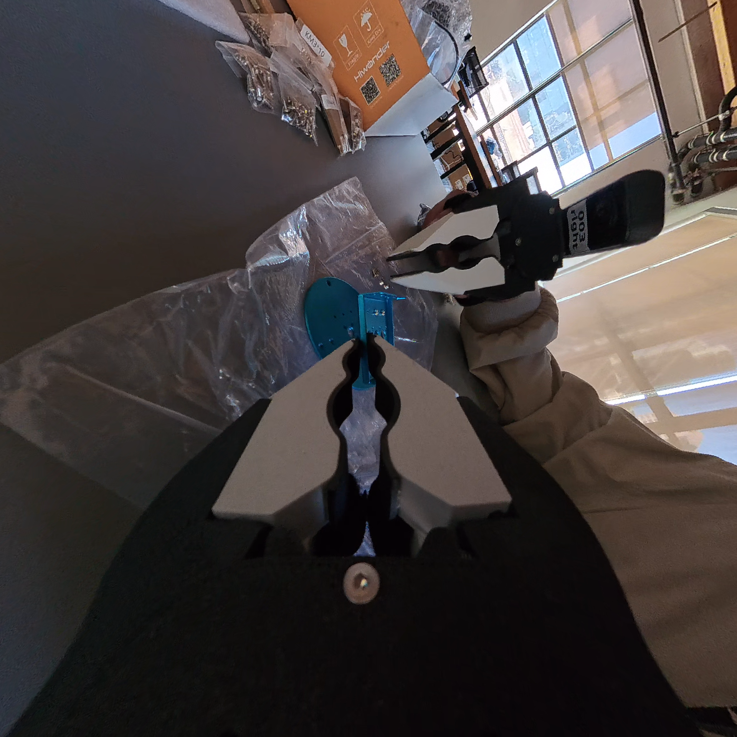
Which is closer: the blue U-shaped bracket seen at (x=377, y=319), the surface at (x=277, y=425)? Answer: The surface at (x=277, y=425)
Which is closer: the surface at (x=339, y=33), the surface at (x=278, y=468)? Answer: The surface at (x=278, y=468)
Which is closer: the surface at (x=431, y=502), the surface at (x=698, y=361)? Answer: The surface at (x=431, y=502)
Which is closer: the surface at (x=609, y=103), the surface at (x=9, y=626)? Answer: The surface at (x=9, y=626)
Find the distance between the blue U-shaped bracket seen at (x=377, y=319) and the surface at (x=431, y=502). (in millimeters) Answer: Roughly 100 millimetres
